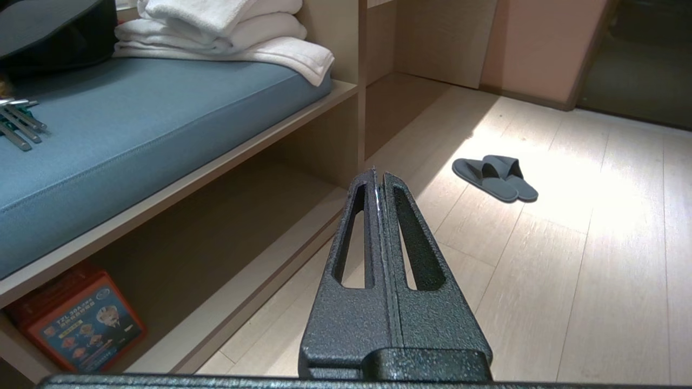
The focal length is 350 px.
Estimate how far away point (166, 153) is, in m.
0.54
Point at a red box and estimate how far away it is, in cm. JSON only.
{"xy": [75, 317], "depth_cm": 59.6}
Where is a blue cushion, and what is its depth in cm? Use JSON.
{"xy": [145, 116], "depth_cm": 54.6}
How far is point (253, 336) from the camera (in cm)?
80.9
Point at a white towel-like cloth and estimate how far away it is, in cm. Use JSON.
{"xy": [142, 33], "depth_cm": 74.1}
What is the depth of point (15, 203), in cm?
40.6
